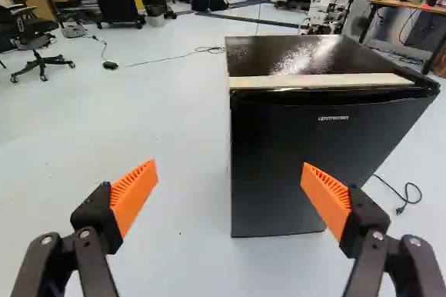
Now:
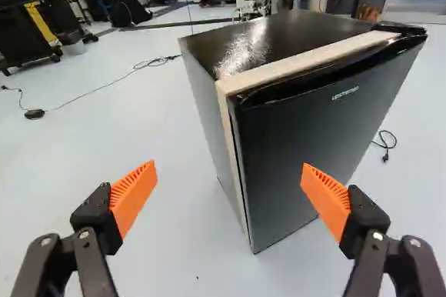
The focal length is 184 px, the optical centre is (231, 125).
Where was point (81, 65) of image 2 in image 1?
[155, 35]
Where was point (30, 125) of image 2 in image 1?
[103, 73]
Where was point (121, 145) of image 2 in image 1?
[162, 111]
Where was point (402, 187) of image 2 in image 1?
hidden
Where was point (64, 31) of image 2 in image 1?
[152, 3]
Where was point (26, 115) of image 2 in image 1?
[104, 64]
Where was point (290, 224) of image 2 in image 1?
[270, 225]
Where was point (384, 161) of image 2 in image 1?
[398, 213]
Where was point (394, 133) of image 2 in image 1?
[424, 191]
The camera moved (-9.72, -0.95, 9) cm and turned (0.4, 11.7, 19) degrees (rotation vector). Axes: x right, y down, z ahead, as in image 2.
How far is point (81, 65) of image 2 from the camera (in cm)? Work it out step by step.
Same point in image 1: (155, 35)
Lens distortion: small
Corrected for the turn = (155, 35) rotated by (-0.4, -11.7, -19) degrees = (77, 65)
Shift in x = 77 - 81 = -4 px, too small to triangulate
Depth: about 297.0 cm
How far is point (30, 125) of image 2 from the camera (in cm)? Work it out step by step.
Same point in image 1: (103, 73)
Lens distortion: too large to triangulate
Depth: about 177.6 cm
